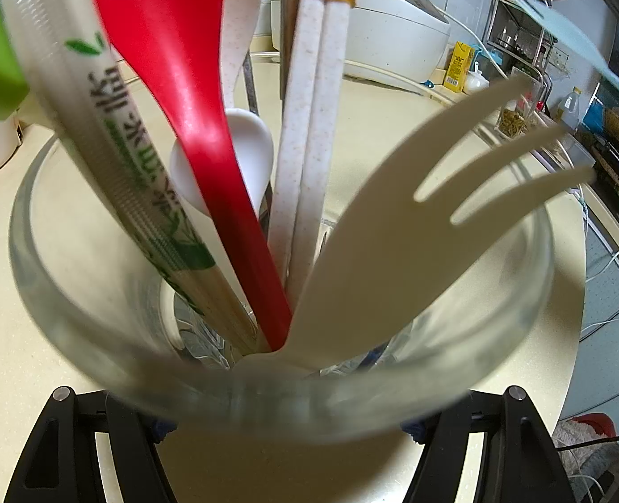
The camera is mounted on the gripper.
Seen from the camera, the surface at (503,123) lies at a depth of 13.7 in.
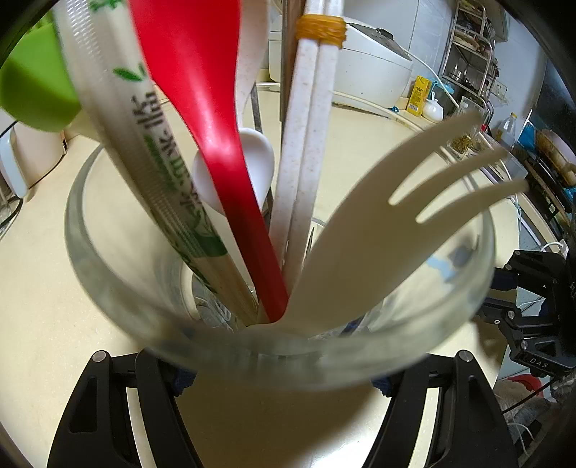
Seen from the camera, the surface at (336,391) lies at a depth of 3.9 in.
